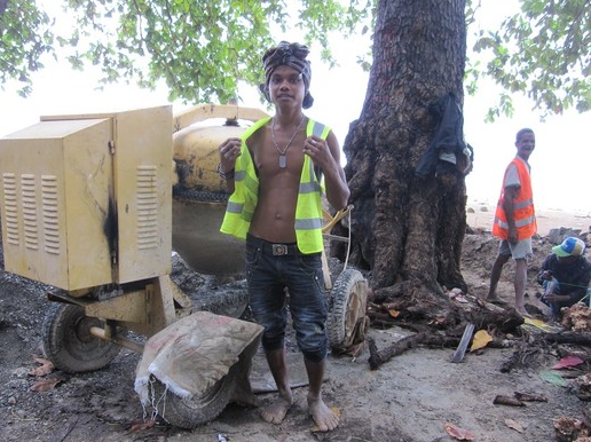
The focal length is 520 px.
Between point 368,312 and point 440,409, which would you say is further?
point 368,312

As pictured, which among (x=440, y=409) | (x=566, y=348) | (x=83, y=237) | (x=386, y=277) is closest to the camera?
(x=83, y=237)

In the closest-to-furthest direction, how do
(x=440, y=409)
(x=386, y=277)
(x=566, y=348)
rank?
(x=440, y=409) → (x=566, y=348) → (x=386, y=277)

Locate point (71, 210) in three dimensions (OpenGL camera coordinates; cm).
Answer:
(-107, 5, -248)

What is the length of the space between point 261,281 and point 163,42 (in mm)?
5392

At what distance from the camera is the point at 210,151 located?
323cm

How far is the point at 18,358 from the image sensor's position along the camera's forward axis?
373 centimetres

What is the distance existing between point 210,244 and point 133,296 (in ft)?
2.25

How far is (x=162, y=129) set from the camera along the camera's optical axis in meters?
2.80

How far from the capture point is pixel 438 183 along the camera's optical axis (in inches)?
214

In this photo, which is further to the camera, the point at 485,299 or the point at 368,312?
the point at 485,299

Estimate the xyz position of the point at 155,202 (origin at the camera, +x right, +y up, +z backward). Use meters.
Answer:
(-0.77, 0.10, -2.85)

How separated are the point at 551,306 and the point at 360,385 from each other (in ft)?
12.0

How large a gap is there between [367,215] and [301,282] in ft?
10.1

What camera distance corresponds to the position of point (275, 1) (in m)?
8.66

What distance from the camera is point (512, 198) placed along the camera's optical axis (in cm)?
592

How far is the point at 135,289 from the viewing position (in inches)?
118

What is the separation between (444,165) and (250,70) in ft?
14.6

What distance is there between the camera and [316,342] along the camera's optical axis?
2.90 metres

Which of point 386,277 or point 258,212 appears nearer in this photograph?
point 258,212

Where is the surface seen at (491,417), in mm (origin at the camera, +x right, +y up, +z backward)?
(1184, -1185, -3129)

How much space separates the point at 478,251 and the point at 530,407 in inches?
210

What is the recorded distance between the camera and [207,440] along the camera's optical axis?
8.75 feet
